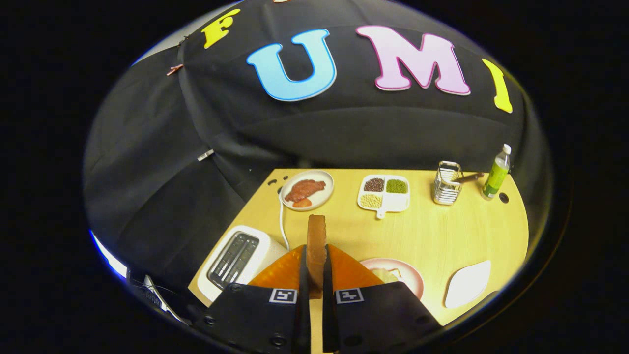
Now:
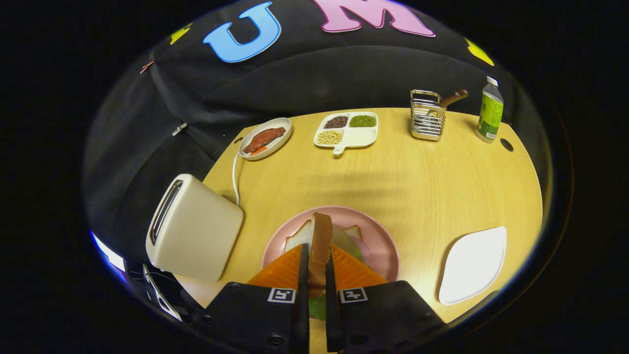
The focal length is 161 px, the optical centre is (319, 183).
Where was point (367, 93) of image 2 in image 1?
[398, 155]
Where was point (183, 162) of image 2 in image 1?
[206, 190]
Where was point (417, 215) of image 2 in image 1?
[434, 262]
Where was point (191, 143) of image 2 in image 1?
[216, 171]
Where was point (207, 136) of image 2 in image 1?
[232, 167]
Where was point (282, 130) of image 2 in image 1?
[323, 184]
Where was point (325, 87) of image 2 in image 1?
[363, 145]
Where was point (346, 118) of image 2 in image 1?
[382, 181]
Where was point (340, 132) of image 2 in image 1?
[379, 196]
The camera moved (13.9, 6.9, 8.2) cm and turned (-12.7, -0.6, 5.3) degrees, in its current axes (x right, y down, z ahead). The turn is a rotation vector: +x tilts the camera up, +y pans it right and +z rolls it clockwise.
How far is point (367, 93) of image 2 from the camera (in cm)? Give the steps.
Match in image 1: (398, 155)
Lens distortion: too large to triangulate
Depth ≈ 44.9 cm
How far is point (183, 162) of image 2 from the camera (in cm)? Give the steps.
Match in image 1: (206, 190)
Lens distortion: too large to triangulate
Depth ≈ 65.9 cm
